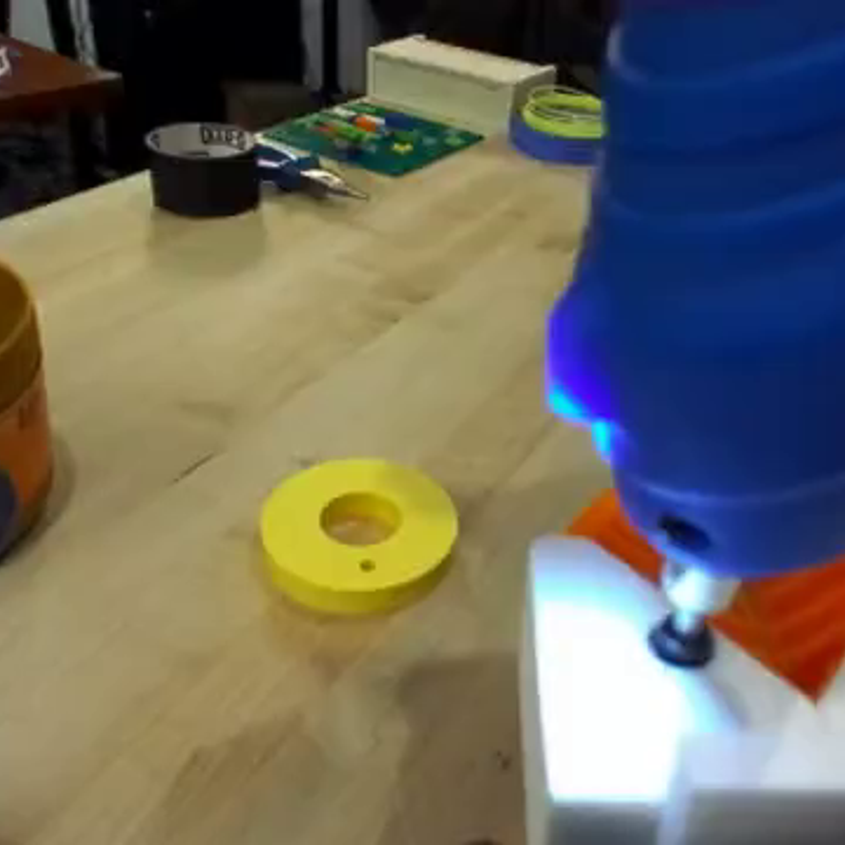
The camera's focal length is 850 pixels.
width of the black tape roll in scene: 0.081 m
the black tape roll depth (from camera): 0.652 m
